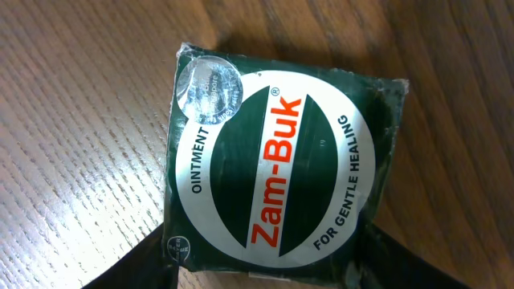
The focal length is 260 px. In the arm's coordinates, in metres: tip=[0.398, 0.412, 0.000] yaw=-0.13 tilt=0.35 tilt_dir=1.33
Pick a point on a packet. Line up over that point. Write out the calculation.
Packet: at (284, 127)
Where the gripper would land: (254, 238)
Offset right in the image ≈ 0.008 m
Offset up in the image ≈ 0.040 m
Image right, in the arm's axes = (cos(yaw), sin(yaw)) = (cos(-0.13), sin(-0.13)) = (0.992, -0.130)
Image up, in the arm's axes = (-sin(yaw), cos(yaw)) = (0.130, 0.992)
Move = offset right × image right + offset up × image up = 0.008 × (0.992, -0.130) + 0.040 × (0.130, 0.992) = (0.013, 0.039) m
New position = tip + move = (0.398, 0.412) + (0.013, 0.039) = (0.411, 0.451) m
Distance to move = √(0.013² + 0.039²) = 0.041 m
Already lined up (within 0.02 m)? 0.041 ≥ 0.02, so no
